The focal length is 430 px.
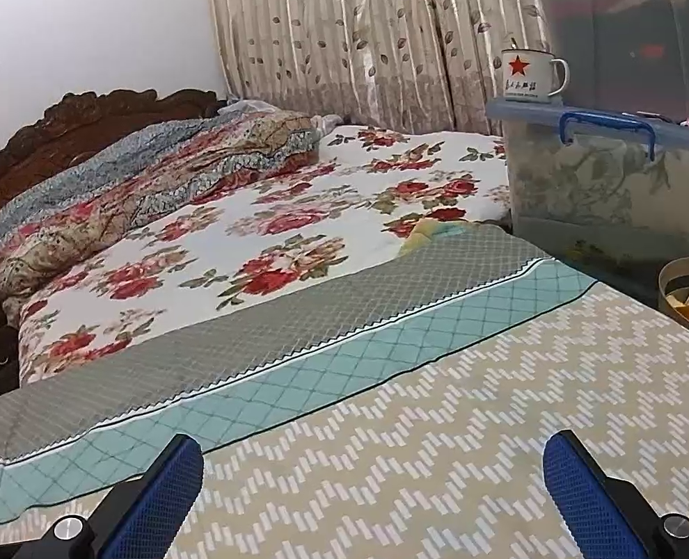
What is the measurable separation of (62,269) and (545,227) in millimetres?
1309

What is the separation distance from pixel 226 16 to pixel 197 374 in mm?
2362

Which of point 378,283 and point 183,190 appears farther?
point 183,190

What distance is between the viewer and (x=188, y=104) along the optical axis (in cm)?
221.0

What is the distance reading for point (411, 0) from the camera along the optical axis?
1288mm

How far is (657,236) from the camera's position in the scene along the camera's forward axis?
20.65 inches

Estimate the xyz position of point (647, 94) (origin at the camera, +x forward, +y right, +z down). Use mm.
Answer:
(497, 459, -306)

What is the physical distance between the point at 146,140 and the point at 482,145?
1563 millimetres

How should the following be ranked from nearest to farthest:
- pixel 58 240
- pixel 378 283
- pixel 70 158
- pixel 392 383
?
pixel 392 383, pixel 378 283, pixel 58 240, pixel 70 158

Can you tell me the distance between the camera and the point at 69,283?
1043mm

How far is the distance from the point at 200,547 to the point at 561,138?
65.1cm

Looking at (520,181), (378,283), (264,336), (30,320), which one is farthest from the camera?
(30,320)

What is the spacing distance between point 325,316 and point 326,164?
116.3 cm

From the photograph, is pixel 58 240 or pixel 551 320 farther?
pixel 58 240

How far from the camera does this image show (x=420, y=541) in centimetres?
21.6

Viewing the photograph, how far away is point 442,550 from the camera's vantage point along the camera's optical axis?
0.683 ft

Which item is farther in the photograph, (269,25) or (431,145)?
(269,25)

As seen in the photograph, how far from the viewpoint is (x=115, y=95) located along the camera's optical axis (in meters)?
1.912

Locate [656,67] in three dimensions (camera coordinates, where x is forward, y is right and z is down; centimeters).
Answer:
(46.4, 46.2, -34.3)

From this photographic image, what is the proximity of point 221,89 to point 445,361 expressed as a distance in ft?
8.139

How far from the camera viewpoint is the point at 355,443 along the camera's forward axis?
299mm

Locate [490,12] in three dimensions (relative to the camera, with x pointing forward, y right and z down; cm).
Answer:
(112.3, 44.2, -87.4)

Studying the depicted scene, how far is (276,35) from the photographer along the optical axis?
6.056ft
